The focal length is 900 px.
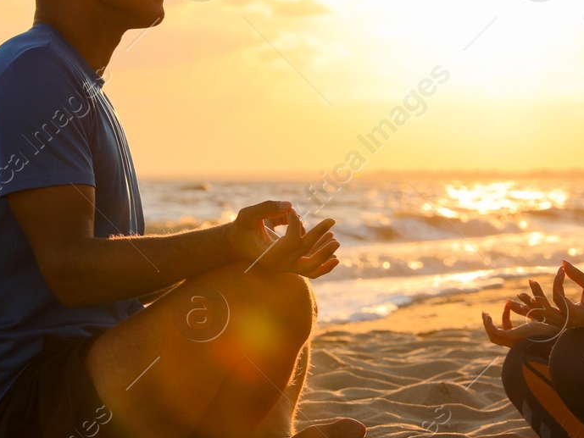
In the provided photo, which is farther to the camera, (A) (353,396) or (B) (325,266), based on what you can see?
(A) (353,396)

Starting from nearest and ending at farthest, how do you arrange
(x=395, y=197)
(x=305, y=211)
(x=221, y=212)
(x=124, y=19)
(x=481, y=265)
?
(x=124, y=19) → (x=481, y=265) → (x=221, y=212) → (x=305, y=211) → (x=395, y=197)

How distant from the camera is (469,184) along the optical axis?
198ft

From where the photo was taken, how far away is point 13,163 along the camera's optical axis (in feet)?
8.00

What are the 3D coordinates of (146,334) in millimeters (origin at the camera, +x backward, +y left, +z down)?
(-2448, 378, 299)

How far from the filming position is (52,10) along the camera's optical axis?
2.88 m

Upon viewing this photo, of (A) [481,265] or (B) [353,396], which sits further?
(A) [481,265]

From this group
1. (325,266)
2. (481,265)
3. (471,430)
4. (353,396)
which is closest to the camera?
(325,266)

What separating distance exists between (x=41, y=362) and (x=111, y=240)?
488mm

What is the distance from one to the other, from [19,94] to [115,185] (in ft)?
1.37

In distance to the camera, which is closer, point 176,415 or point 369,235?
point 176,415

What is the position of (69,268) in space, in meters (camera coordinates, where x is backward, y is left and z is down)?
(-2.43, 0.57, 0.12)

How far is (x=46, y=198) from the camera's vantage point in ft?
8.02

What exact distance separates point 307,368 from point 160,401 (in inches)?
33.5

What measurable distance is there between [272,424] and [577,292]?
6.31 m

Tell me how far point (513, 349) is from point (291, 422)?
2.64 ft

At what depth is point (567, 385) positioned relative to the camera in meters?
2.75

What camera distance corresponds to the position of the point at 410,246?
1541 cm

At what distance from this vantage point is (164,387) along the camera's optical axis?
2494mm

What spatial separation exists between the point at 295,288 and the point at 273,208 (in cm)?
36

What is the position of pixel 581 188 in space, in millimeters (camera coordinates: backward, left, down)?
(-48549, -15884, -1647)

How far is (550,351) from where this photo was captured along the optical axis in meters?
2.94

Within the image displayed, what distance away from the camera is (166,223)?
686 inches
